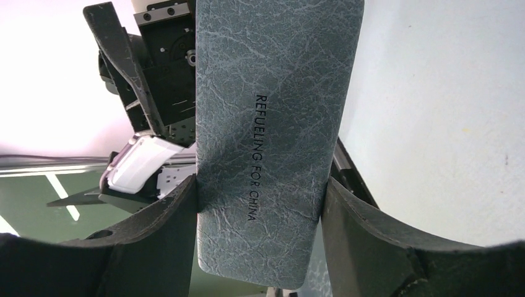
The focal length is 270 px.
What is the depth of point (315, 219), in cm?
12.8
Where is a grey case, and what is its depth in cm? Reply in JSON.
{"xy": [276, 46], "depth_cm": 10.3}
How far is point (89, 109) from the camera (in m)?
0.722
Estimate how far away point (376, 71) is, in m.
0.367
